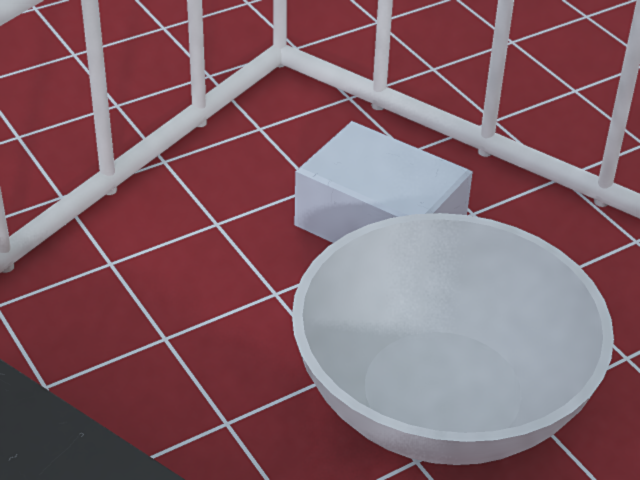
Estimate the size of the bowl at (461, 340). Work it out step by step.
Actual size ≈ 9.0 cm
Opposite edges: (292, 318), (610, 360)
Apparent size = √((610 − 292)² + (360 − 318)²) = 321 px
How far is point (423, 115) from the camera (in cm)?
49.4
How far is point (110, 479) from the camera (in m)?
0.317
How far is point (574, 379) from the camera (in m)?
0.380
